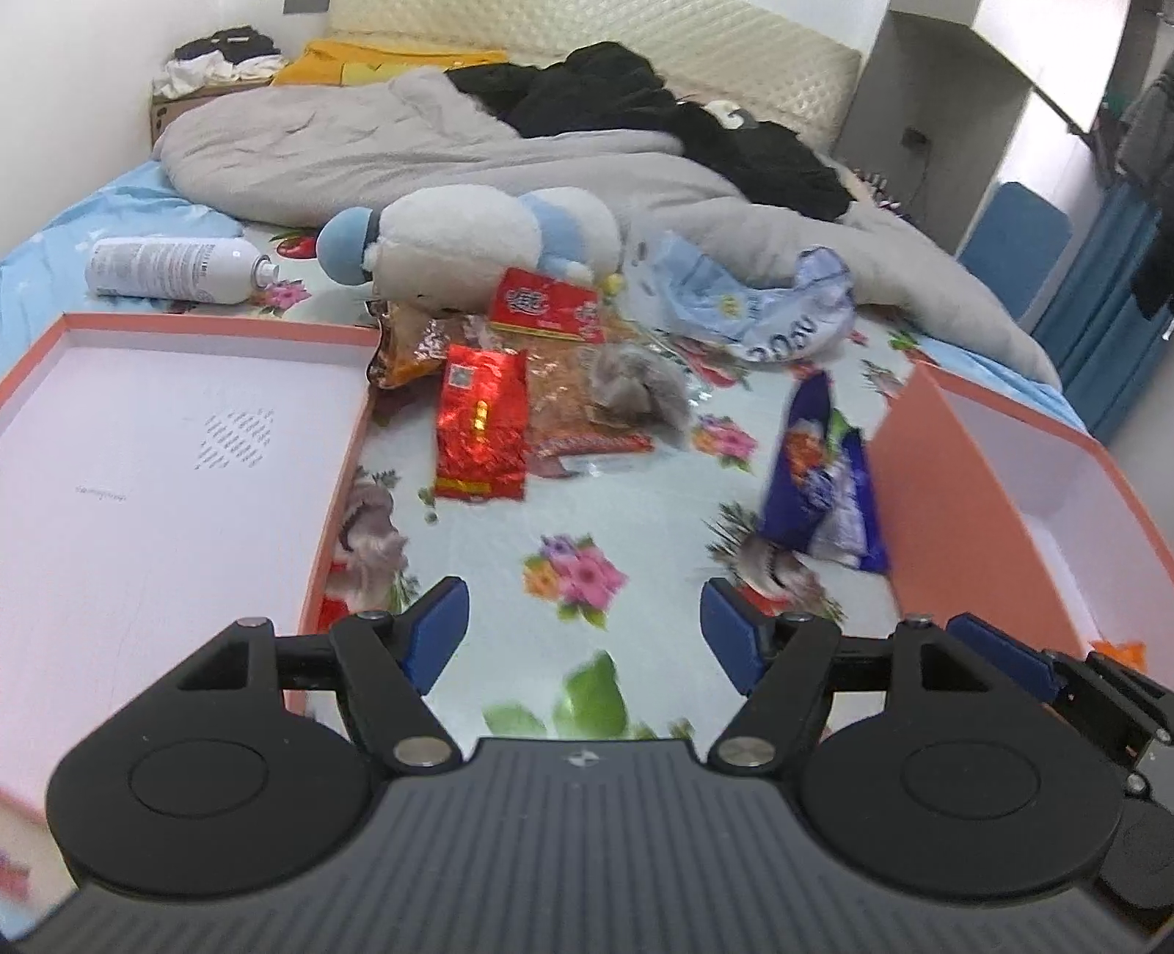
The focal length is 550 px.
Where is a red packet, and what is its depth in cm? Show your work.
Pixel: (483, 419)
Edge pixels: (437, 420), (527, 425)
Apparent span = √((527 - 437)² + (425 - 420)²) = 90 px
Real span ≈ 5.5 cm
Depth = focal length · real span / apparent span = 550 · 5.5 / 90 = 33.6 cm
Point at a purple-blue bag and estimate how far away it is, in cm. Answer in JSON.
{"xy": [821, 505], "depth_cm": 32.6}
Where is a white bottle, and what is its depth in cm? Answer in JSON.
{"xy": [189, 269], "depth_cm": 35.7}
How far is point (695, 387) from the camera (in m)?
0.45
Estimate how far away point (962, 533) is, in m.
0.28
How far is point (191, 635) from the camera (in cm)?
20.4
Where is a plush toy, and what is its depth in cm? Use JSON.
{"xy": [442, 246], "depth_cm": 35.9}
